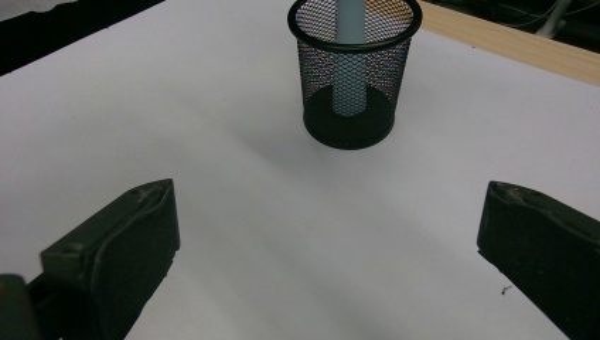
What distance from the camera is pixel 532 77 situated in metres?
0.30

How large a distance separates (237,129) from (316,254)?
0.460 feet

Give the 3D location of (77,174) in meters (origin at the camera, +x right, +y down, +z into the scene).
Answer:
(-0.195, 0.004, 0.268)

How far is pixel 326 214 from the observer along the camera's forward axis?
226mm

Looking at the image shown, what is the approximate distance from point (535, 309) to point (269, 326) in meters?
0.16

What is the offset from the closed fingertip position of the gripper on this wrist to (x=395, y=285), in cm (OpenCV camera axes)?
(5.2, 6.4, 8.0)

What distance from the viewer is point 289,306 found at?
0.625 ft

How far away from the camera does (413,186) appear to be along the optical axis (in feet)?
0.77

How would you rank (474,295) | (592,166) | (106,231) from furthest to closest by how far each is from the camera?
(592,166)
(474,295)
(106,231)

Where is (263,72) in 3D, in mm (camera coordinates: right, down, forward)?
(-38, -106, 333)

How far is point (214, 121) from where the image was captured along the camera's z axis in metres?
0.29

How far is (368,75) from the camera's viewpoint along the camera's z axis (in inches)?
7.92

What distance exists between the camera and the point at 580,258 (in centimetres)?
6.0

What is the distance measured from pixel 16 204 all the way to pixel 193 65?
0.21 meters

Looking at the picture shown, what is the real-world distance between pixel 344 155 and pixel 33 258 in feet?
0.81

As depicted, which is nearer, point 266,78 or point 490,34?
point 266,78

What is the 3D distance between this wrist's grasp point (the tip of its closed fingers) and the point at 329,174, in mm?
135

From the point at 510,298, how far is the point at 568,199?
9.3 centimetres

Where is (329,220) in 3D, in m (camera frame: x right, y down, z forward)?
(0.022, 0.036, 0.224)

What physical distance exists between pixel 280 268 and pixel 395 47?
158 millimetres

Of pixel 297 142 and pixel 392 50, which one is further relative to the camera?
pixel 297 142

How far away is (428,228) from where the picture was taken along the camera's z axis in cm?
21.3

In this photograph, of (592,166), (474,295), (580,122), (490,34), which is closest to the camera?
(474,295)

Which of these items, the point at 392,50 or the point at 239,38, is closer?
the point at 392,50

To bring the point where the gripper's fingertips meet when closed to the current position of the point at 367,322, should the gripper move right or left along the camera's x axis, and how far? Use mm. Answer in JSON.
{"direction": "right", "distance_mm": 32}

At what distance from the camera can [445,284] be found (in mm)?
191

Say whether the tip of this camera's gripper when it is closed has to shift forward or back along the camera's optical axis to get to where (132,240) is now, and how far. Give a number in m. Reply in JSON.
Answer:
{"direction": "back", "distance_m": 0.047}
